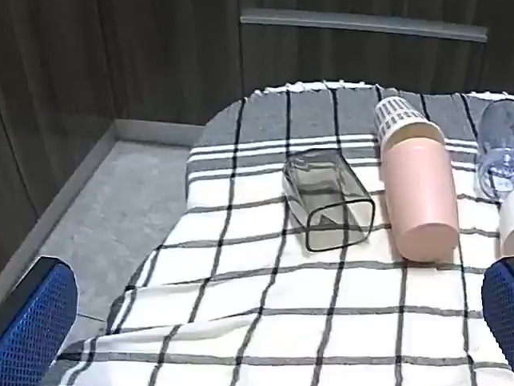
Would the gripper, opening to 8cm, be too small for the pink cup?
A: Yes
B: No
B: No
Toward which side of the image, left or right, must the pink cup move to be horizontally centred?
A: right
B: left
B: left
